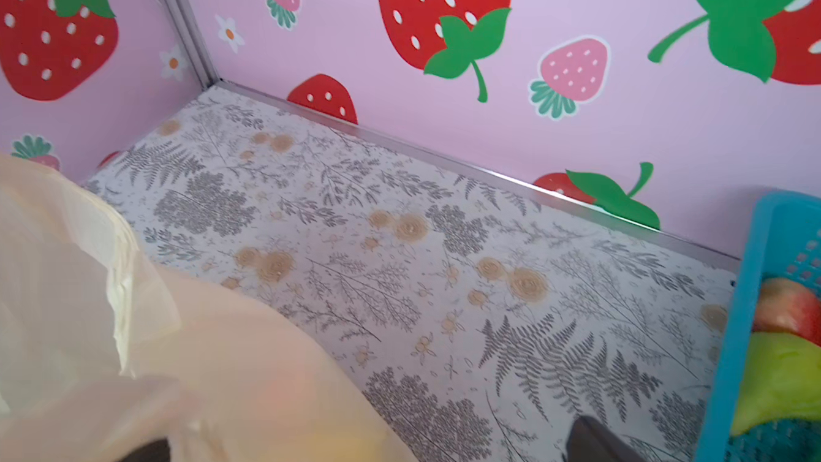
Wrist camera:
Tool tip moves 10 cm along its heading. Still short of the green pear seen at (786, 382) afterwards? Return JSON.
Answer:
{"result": true}
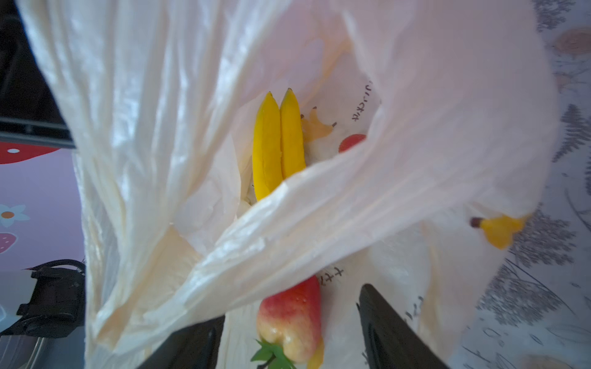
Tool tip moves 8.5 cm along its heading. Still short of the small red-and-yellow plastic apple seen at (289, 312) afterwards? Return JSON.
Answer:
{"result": false}
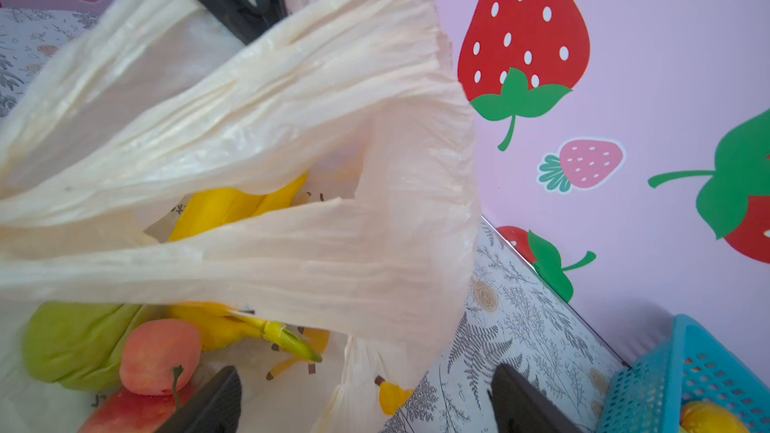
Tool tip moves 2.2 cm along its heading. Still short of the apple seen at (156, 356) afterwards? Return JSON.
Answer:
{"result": true}
